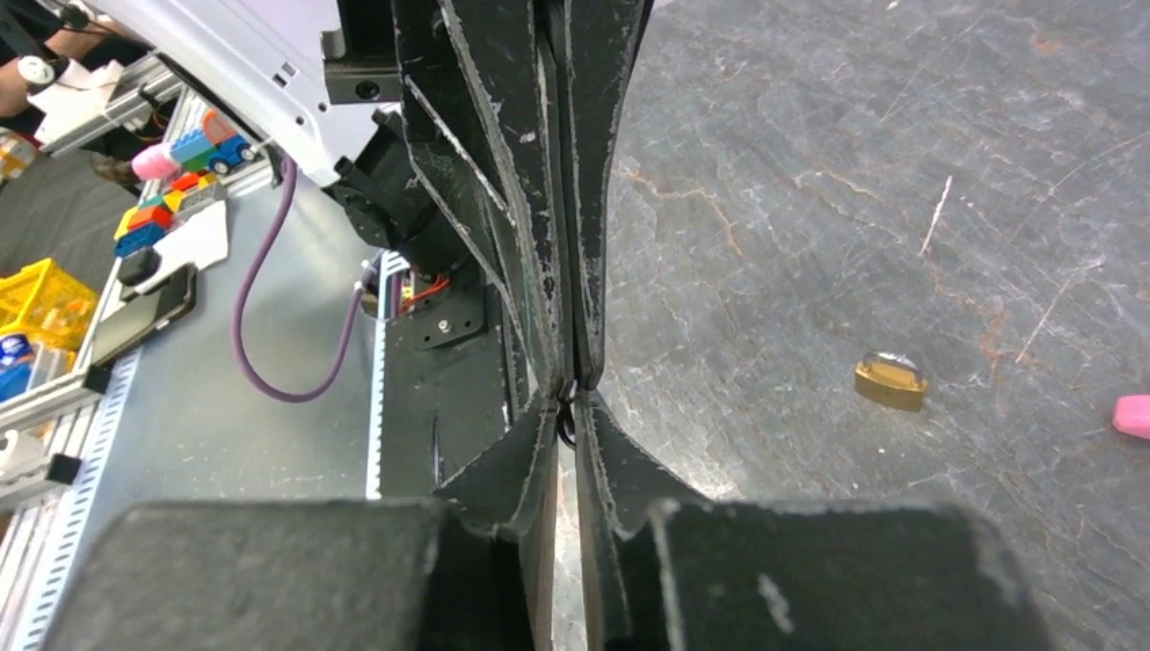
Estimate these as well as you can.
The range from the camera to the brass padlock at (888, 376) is 34.6 cm.
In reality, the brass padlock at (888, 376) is 4.0 cm wide.
